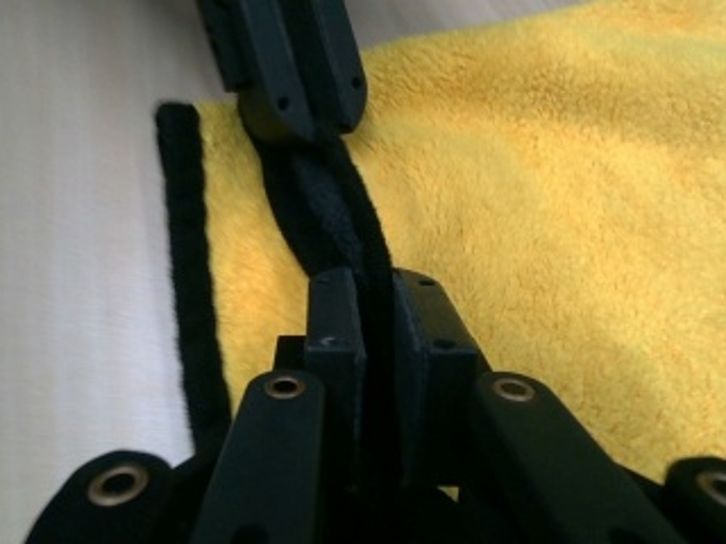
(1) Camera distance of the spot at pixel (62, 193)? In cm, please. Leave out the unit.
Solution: 13.8
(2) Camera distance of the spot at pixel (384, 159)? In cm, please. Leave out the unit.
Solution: 14.5
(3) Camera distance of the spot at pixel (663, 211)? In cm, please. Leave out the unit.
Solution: 14.5
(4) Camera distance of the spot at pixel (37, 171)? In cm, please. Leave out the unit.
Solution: 14.1
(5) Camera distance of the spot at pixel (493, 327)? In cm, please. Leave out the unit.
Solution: 11.1
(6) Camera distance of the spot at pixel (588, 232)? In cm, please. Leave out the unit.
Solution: 14.0
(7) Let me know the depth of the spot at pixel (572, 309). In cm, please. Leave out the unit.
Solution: 12.6
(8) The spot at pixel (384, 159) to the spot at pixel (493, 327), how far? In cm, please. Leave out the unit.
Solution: 6.0
